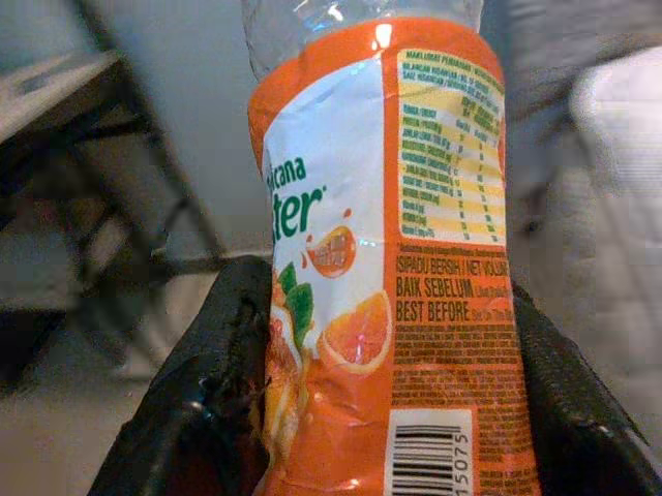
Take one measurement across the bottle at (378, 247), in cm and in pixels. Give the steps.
Real size: about 3.8 cm
Endpoints: (274, 251), (505, 244)
Size in the image = sqrt((505 - 274)^2 + (251 - 244)^2) = 231 px
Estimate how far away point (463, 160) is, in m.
0.069
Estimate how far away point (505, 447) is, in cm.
6.2
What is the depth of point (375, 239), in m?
0.063
